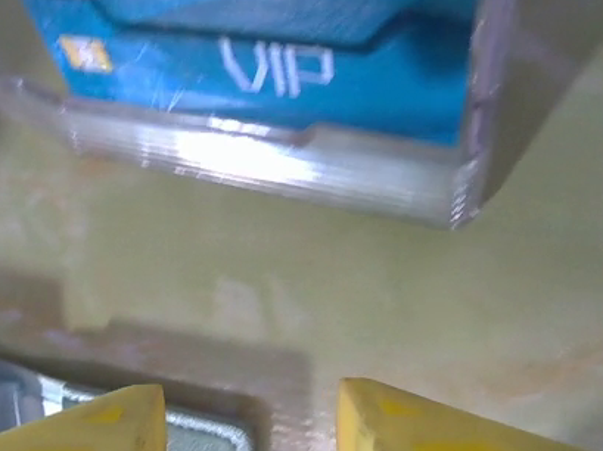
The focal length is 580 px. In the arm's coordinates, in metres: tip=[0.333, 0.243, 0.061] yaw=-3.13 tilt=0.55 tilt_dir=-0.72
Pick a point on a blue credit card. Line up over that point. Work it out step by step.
Blue credit card: pixel (286, 33)
Going straight down, the gripper lands at: (333, 324)
Error right in the image ≈ 0.004 m
Error up in the image ≈ 0.062 m
Image right, in the arm's axes = (cos(yaw), sin(yaw)) = (cos(-3.13), sin(-3.13)) = (-1.000, -0.012)
Image up, in the arm's axes = (-sin(yaw), cos(yaw)) = (0.012, -1.000)
Move = error right × image right + error up × image up = 0.004 × (-1.000, -0.012) + 0.062 × (0.012, -1.000) = (-0.003, -0.062) m
New position = tip + move = (0.333, 0.243) + (-0.003, -0.062) = (0.330, 0.181) m
Length of the move = √((-0.003)² + (-0.062)²) = 0.062 m
Lined up before the move (within 0.02 m)? 0.062 ≥ 0.02, so no
